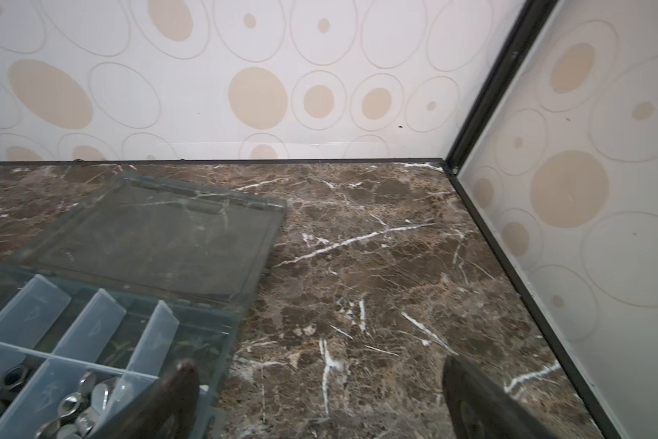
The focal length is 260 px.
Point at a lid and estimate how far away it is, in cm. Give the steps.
Position in the image: (168, 239)
Endpoints: (58, 219), (266, 256)
Span in the image = √((266 − 58)² + (256 − 219)²) = 211 px
Physical span ≈ 32.4 cm
Depth = focal length × physical span ÷ span in the image = 260 × 32.4 ÷ 211 = 39.9 cm
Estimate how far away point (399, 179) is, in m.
0.51
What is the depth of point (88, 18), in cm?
36.1
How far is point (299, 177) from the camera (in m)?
0.49
